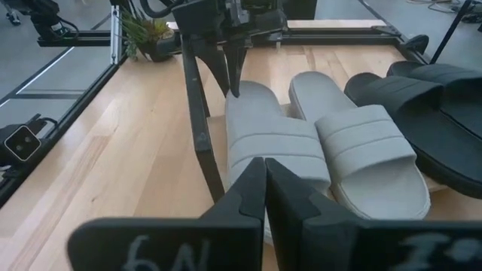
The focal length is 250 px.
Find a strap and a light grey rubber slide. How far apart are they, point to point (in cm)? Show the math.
Strap: pixel (364, 141), depth ≈ 26.2 cm
Light grey rubber slide: pixel (266, 135), depth ≈ 26.1 cm
Gap in the image plane ≈ 10.5 cm
Depth gap = 26.2 − 26.1 = 0.1 cm
Total distance = √(gap in the image plane² + depth gap²) = √(10.5² + 0.1²) = 10.5 cm
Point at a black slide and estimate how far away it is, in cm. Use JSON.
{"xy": [447, 146], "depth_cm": 28.3}
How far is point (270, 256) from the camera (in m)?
0.271
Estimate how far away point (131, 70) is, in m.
0.596
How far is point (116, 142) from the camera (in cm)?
41.2
